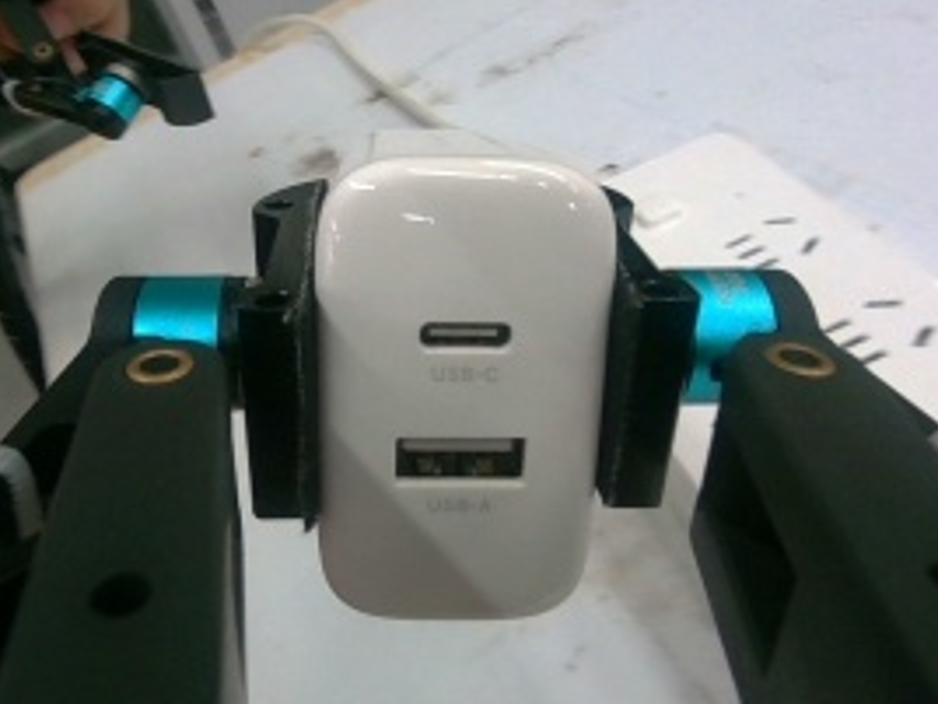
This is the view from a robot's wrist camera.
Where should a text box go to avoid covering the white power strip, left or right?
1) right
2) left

2) left

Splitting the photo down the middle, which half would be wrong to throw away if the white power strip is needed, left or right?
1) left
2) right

2) right

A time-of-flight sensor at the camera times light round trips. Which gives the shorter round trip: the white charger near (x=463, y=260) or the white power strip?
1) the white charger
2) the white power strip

1) the white charger

